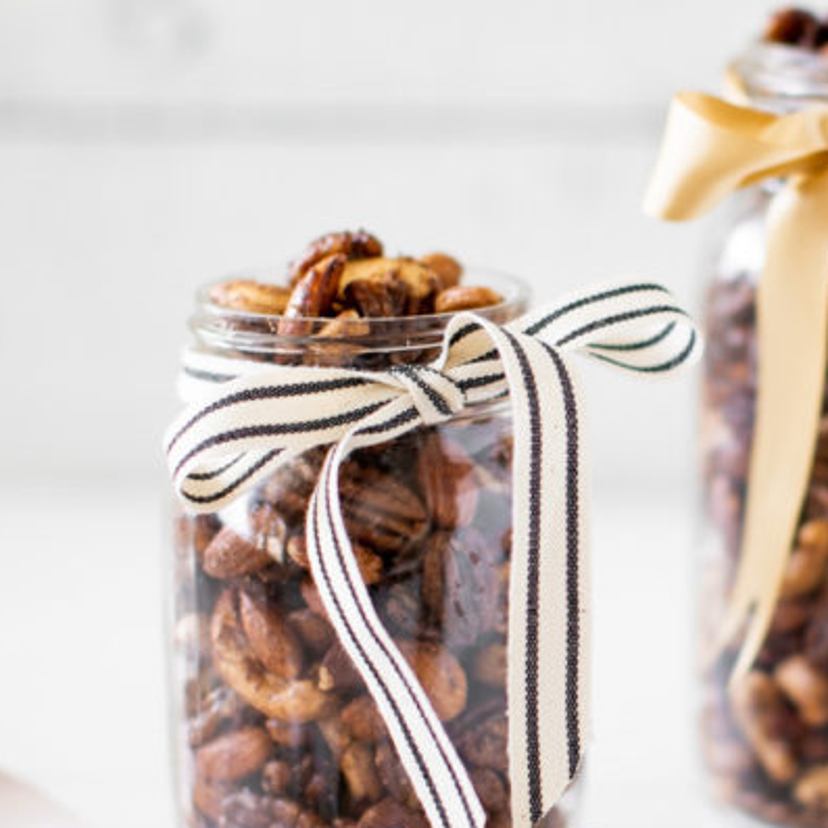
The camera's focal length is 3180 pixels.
how long is the pecan at (x=253, y=670) actually, not in the image
Tell me briefly.
Answer:
close to 28mm
